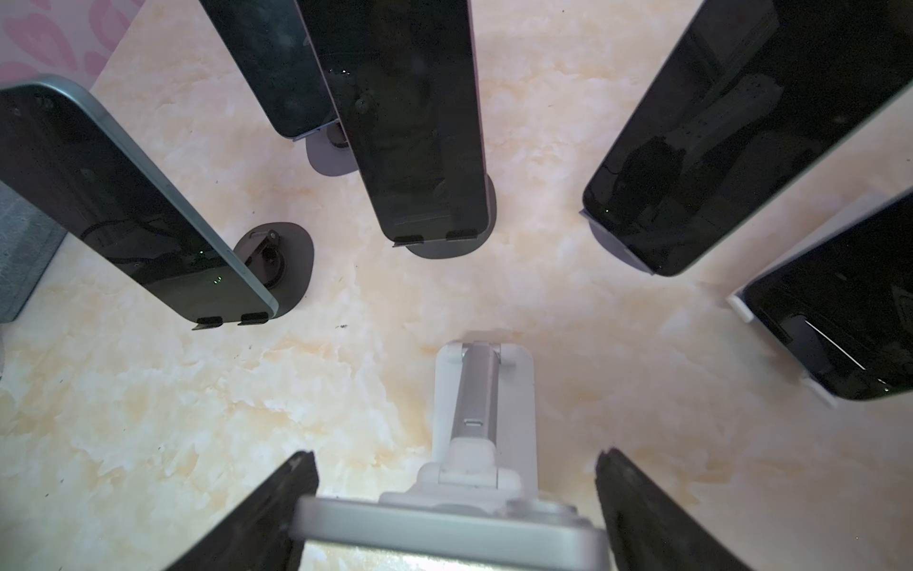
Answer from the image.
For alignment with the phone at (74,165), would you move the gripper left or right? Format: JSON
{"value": "left"}

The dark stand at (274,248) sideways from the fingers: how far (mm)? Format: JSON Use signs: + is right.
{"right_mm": -150}

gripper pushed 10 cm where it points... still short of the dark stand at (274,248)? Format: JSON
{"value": true}

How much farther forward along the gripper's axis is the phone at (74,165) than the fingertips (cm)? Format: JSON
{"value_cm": 8.7}

